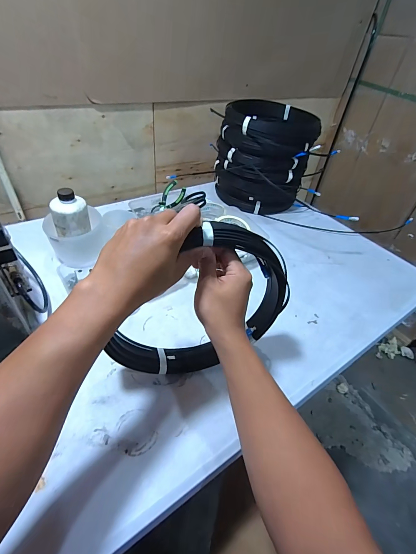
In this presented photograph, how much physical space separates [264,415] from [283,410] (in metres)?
0.024

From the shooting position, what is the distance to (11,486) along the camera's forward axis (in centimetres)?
20.6

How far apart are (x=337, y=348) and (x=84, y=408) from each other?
18.06 inches

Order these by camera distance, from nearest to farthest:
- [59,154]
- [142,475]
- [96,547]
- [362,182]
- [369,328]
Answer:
[96,547]
[142,475]
[369,328]
[59,154]
[362,182]

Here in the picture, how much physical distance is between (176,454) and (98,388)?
162mm

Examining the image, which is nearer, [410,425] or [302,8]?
[302,8]

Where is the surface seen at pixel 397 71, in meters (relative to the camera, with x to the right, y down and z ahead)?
(0.739, -0.805, 1.079)

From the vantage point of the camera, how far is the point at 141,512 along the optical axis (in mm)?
336

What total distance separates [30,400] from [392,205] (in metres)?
1.494

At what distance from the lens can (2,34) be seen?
0.614 meters

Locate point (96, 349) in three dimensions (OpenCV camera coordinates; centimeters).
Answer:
(-10.4, 6.8, 25.8)

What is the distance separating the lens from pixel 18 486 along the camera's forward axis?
21.3 cm

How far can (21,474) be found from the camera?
0.698 ft

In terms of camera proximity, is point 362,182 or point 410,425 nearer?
point 410,425

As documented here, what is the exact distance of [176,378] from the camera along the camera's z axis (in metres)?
0.471

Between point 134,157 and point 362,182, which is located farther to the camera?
point 362,182

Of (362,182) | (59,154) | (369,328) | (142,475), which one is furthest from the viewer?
(362,182)

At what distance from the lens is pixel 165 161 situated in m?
1.014

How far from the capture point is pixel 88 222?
0.618 metres

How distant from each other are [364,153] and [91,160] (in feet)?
3.926

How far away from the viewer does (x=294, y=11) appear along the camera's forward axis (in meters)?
0.858

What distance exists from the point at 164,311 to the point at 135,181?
60.7 cm

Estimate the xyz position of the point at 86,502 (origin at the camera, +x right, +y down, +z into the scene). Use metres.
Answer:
(-0.150, 0.278, 0.340)
